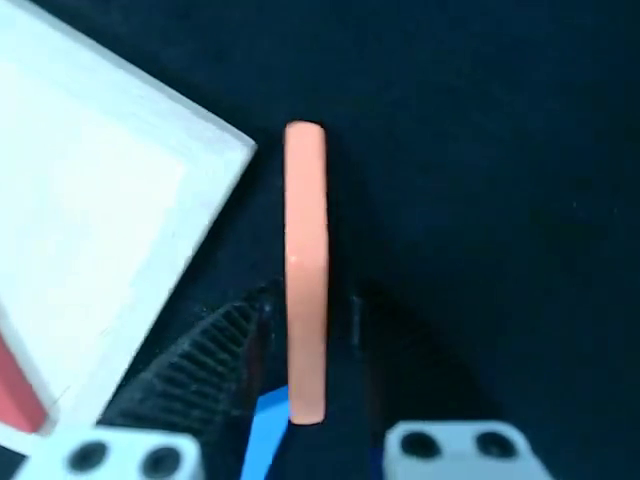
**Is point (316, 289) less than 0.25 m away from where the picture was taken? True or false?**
True

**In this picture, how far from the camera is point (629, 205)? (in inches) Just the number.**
4.9

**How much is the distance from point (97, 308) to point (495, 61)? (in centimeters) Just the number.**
12.6

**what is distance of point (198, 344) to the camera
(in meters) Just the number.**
0.102

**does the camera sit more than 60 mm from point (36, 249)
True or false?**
True

